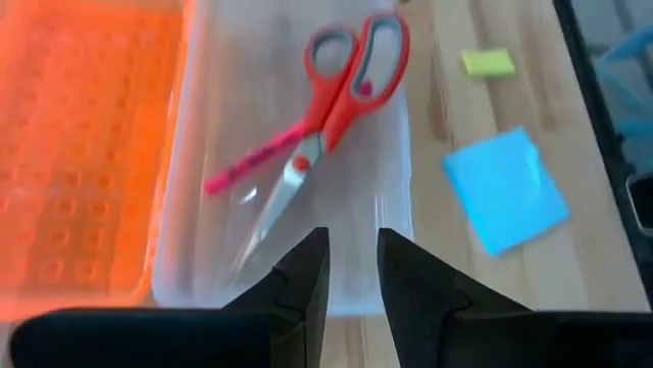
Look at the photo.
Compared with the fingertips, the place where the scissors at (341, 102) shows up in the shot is higher.
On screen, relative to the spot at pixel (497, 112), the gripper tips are lower.
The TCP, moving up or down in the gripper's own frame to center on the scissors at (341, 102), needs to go 3 centimetres up.
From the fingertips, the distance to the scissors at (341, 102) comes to 12 centimetres.
